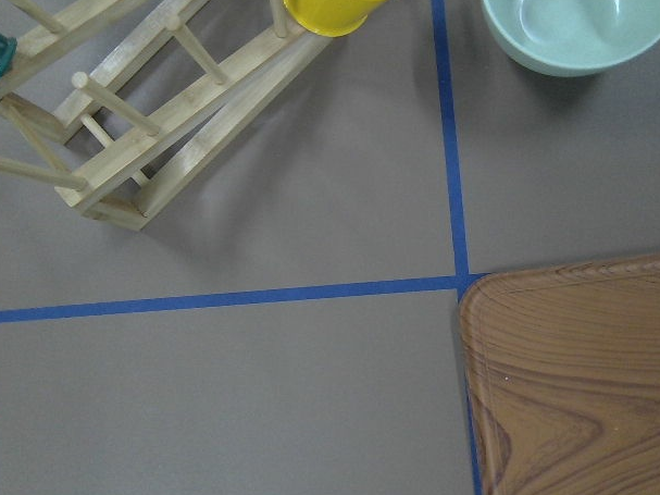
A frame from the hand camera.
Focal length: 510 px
**Tell me the distance from the viewpoint to the spot at pixel (252, 276). Measure in centimeters.**
40.0 cm

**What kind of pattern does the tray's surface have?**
Wood grain

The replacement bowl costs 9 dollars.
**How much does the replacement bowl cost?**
9 dollars

**Now find how far the spot at pixel (624, 349) is from the wooden rack located at (148, 125). Measure in centimeters.**
35.3 cm

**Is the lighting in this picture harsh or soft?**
Soft and rather dim

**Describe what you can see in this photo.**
A grey surface is divided by crossing lines of blue tape. A wooden rack with pegs is at the upper left with a yellow item beside it, and a pale green bowl is at the upper right. A brown tray with rounded corners sits at the lower right.

